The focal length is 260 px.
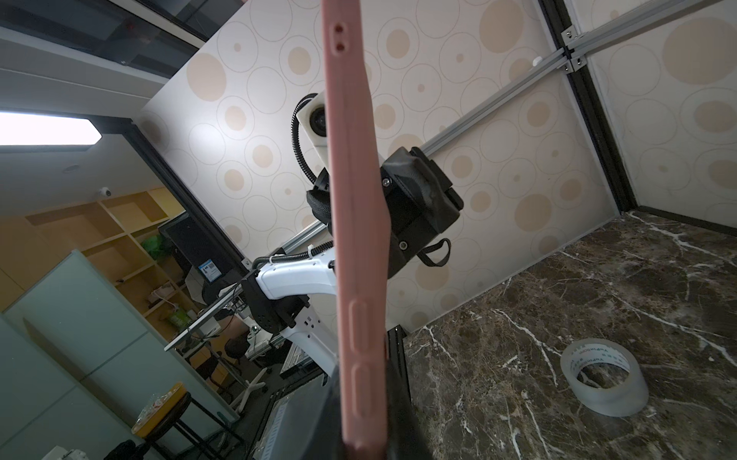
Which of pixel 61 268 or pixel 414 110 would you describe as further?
pixel 61 268

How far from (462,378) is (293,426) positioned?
0.54 m

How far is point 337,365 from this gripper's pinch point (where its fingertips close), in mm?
448

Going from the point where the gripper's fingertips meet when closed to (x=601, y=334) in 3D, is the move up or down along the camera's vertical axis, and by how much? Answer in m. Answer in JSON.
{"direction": "down", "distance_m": 0.135}

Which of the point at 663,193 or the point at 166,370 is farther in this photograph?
the point at 166,370

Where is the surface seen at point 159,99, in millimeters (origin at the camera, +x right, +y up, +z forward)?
(-548, 319, 680)

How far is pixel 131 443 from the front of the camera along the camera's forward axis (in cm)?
186.9

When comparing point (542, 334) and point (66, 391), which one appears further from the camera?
point (66, 391)

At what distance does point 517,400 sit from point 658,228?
497mm

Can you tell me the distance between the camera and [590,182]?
0.72 m

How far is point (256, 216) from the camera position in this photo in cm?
77.0

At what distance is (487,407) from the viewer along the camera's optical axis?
1.642 feet

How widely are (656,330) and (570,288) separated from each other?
0.16 meters

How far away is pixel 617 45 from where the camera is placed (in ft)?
1.74

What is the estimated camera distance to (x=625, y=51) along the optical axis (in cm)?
52.1

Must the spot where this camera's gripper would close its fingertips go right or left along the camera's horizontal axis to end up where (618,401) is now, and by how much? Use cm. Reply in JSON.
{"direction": "right", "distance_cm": 36.4}

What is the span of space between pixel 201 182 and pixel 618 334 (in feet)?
3.35

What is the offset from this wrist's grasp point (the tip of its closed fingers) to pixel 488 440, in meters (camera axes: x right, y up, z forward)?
(0.214, -0.300, 0.362)

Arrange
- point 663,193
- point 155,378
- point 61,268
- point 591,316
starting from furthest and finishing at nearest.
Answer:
point 155,378
point 61,268
point 663,193
point 591,316

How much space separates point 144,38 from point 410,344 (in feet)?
8.97

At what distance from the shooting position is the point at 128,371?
7.421 feet

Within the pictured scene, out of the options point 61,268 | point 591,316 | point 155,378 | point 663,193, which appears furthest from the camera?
point 155,378

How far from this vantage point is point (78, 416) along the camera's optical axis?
210.0 cm

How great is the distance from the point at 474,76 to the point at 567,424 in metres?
0.69

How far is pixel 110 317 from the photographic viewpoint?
2.12m

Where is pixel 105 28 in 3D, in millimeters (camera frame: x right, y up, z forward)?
(-1936, 1382, 1903)

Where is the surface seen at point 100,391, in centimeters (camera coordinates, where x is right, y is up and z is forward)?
(-239.8, -136.8, 231.1)
